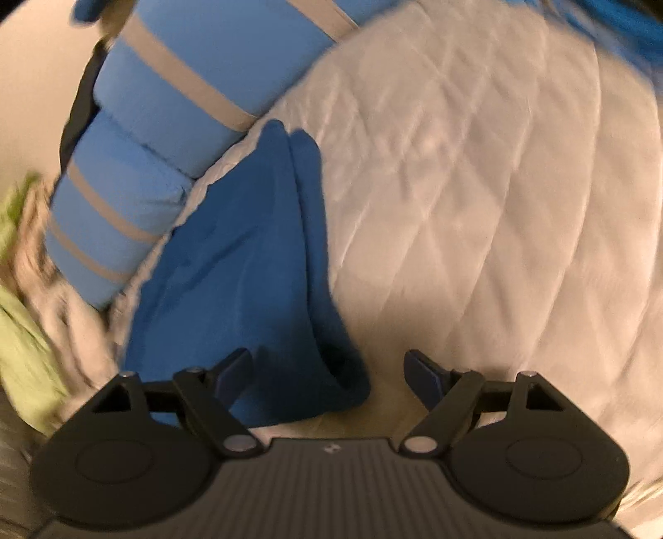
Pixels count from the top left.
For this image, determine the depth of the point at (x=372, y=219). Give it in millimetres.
217 mm.
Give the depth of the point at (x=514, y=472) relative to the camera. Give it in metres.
0.043 m.
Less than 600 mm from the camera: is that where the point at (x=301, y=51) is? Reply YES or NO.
YES.
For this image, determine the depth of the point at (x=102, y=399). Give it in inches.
2.6 in.
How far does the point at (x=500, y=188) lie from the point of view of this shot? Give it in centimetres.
15.6 cm.
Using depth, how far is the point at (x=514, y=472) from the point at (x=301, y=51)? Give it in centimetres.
48.6 cm.
